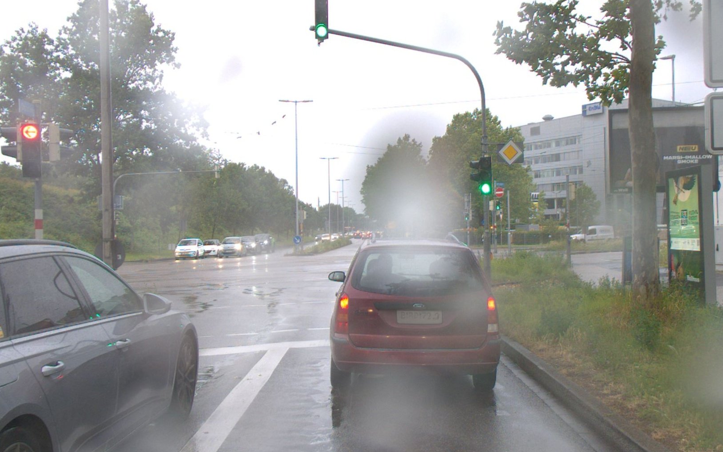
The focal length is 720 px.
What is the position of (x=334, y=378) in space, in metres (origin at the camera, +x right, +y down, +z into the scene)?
(-0.23, 1.28, 6.34)

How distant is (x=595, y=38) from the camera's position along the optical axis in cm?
634

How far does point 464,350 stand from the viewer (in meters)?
6.46

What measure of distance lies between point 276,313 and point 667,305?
5788 mm

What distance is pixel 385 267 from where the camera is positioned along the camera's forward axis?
6437 millimetres

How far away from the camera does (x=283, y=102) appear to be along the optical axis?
5041cm

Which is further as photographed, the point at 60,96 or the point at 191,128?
the point at 191,128

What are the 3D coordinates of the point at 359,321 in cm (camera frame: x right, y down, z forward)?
(-2, 81, 642)

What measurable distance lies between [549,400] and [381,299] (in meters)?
1.85

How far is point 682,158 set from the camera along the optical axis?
6.25m

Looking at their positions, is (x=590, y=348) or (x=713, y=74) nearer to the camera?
(x=713, y=74)

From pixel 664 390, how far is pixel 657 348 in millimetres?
1632

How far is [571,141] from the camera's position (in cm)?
654

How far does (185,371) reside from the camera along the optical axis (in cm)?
590

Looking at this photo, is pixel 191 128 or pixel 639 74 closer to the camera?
pixel 639 74

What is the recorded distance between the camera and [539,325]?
9634 mm

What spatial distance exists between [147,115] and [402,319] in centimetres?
6521

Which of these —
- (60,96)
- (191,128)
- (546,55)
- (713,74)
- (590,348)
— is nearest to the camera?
(713,74)

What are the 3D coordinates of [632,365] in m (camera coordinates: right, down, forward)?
(2.73, 1.34, 7.14)

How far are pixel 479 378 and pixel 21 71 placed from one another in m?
63.5

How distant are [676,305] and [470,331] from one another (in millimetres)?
4785

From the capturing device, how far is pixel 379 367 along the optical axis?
633 centimetres

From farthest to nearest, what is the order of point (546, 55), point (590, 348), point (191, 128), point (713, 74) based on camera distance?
point (191, 128) → point (546, 55) → point (590, 348) → point (713, 74)
